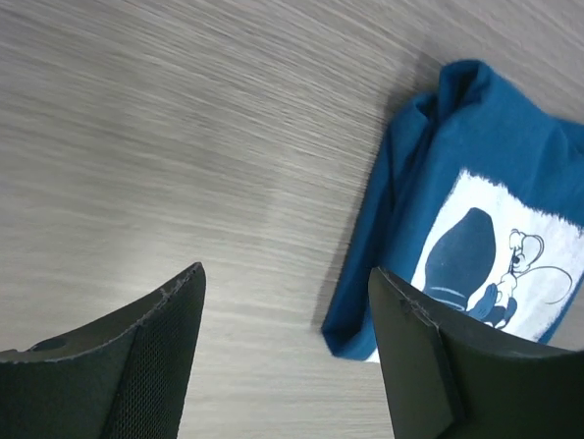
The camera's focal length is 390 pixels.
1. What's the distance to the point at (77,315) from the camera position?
Close to 21.4 centimetres.
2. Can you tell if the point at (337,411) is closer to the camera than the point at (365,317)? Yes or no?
no
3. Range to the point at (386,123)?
It's roughly 25.8 centimetres from the lens.
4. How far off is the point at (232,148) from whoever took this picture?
The camera is 22.4 centimetres from the point at (232,148).
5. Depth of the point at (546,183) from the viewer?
The camera is 28.5 centimetres from the point at (546,183).
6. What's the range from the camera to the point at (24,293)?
About 20.1 centimetres.
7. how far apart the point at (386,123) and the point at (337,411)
About 22.3 centimetres, straight-line.
